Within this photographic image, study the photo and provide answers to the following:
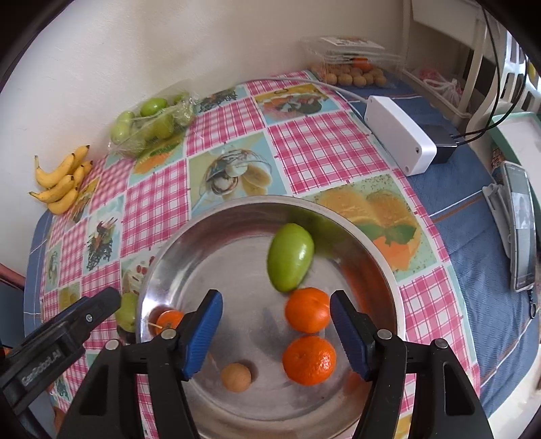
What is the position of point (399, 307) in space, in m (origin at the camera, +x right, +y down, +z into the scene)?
(0.093, 0.052, 0.129)

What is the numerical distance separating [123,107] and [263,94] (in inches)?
12.68

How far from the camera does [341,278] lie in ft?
0.572

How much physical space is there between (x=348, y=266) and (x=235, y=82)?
42.4 centimetres

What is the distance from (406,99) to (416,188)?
0.226 m

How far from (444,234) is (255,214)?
0.675 ft

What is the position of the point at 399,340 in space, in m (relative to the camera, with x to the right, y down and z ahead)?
(0.051, 0.042, 0.065)

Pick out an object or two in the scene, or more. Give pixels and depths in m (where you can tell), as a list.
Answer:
- black adapter [443,145]
- small brown fruit [236,377]: 0.140 m
- steel bowl [338,216]: 0.166 m
- small orange [169,319]: 0.161 m
- white box [399,138]: 0.193 m
- green fruit [290,257]: 0.159 m

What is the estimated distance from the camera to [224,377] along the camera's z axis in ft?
0.467

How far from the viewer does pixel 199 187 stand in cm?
24.9

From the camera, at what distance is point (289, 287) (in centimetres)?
16.4

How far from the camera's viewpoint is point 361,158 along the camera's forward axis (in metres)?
0.225

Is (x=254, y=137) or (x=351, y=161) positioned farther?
(x=254, y=137)

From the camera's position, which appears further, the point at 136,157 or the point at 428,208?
the point at 136,157

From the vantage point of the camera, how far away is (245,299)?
0.186m

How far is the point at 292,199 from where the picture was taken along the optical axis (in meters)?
0.180

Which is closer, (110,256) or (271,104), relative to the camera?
(110,256)

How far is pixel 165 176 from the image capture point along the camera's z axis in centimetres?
27.2
